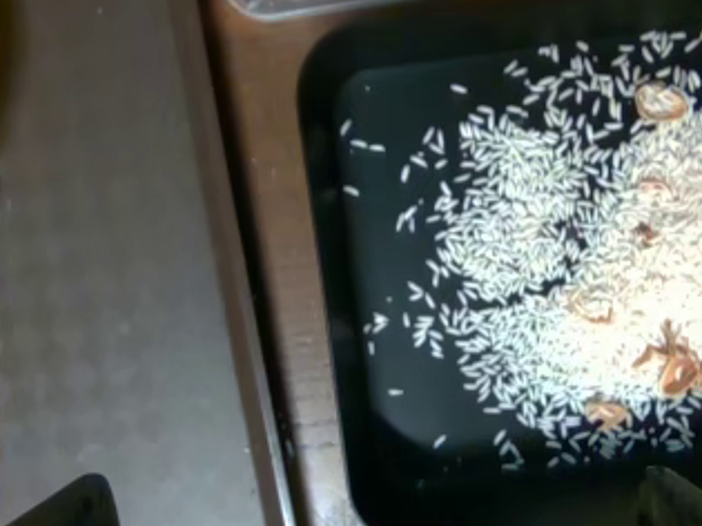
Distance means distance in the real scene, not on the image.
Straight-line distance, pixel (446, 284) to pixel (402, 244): 2.4 cm.
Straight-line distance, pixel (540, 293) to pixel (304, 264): 9.4 cm.
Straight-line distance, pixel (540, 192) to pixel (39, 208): 19.9 cm.
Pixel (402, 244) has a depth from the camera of 28.7 cm.
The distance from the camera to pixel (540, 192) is 28.2 cm.
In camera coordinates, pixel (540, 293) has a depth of 28.5 cm.
